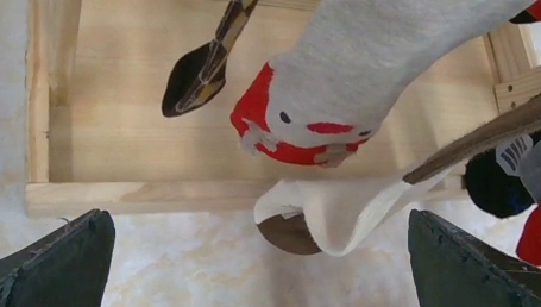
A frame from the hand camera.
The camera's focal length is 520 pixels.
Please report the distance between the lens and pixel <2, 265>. 0.100 metres
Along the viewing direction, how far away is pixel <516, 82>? 0.626 metres
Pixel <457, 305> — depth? 0.113 metres
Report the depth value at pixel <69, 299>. 0.114 metres
